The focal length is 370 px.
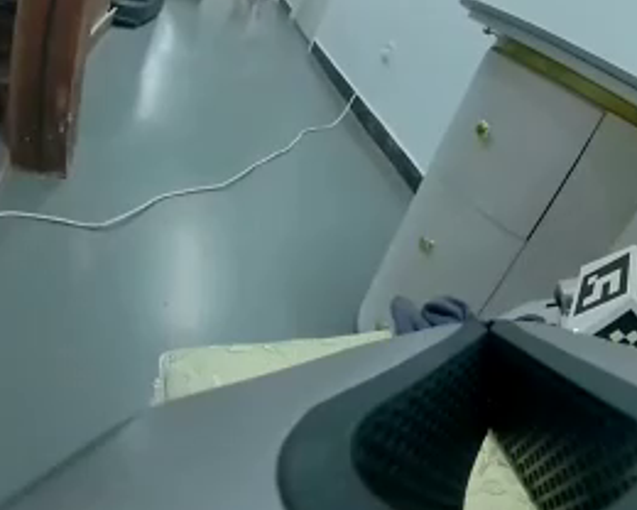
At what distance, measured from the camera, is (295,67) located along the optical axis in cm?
227.7

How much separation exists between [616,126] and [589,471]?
1.573 feet

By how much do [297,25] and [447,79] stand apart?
2540 mm

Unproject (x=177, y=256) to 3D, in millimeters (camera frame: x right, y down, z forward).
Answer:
(-330, 10, 951)

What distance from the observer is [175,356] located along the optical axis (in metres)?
0.32

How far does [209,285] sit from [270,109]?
1064mm

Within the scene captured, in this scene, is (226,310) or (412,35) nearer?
(226,310)

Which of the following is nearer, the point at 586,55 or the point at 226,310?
the point at 586,55

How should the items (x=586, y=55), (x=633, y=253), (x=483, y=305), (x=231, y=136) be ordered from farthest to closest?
1. (x=231, y=136)
2. (x=483, y=305)
3. (x=586, y=55)
4. (x=633, y=253)

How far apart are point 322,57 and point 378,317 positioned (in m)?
2.28

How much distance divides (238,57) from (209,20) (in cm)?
67.9

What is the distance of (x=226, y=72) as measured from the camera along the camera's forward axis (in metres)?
1.85

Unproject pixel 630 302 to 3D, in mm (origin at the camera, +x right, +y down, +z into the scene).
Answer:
(201, 47, 196)

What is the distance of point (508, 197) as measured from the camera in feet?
1.60

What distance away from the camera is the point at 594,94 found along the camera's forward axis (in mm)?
347

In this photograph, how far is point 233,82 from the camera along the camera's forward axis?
1.79 meters

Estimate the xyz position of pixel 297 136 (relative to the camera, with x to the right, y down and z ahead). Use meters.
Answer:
(-0.106, -0.489, 1.595)

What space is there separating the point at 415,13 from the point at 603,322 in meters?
1.80

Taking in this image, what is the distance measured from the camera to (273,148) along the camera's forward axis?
57.12 inches

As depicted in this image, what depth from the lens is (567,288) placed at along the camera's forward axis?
0.918 ft

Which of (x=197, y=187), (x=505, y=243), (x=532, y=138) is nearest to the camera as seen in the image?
(x=532, y=138)

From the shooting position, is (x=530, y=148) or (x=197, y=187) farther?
(x=197, y=187)

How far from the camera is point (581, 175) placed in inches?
16.01
